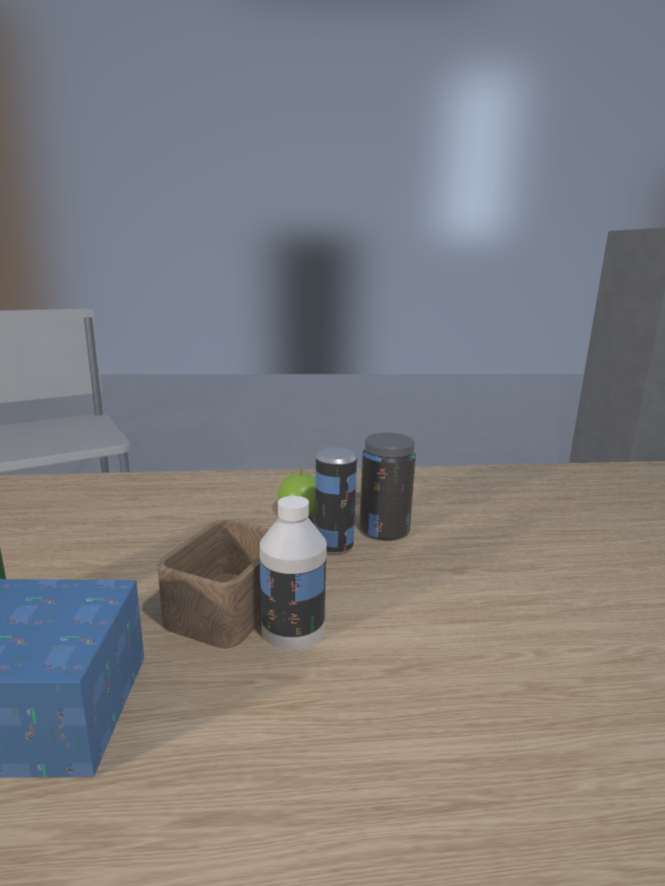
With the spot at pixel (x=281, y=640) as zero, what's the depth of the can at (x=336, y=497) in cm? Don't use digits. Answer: fifteen centimetres
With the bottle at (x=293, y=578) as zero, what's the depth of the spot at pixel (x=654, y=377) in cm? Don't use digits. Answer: one hundred twenty centimetres
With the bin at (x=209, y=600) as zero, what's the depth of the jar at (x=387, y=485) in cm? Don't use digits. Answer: twenty centimetres
